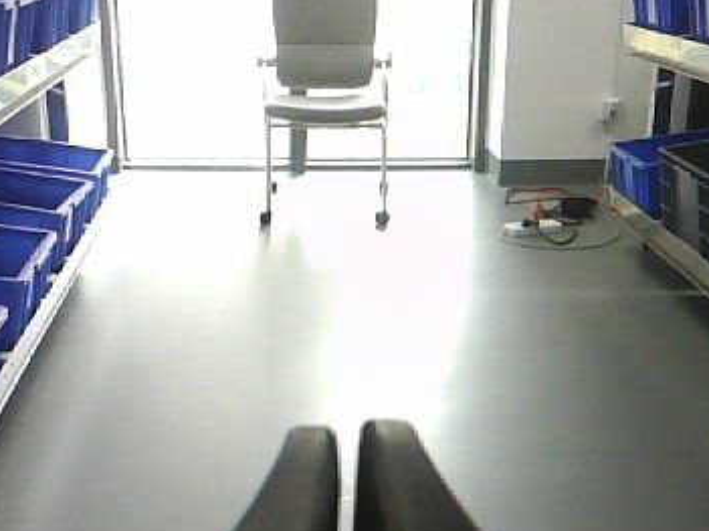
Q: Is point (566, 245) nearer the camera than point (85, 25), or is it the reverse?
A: point (85, 25)
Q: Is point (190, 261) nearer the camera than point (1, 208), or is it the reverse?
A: point (1, 208)
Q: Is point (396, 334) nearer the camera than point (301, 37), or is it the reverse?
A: point (396, 334)
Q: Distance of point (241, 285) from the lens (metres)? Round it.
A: 3.1 meters
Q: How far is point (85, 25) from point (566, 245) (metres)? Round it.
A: 1.7 meters
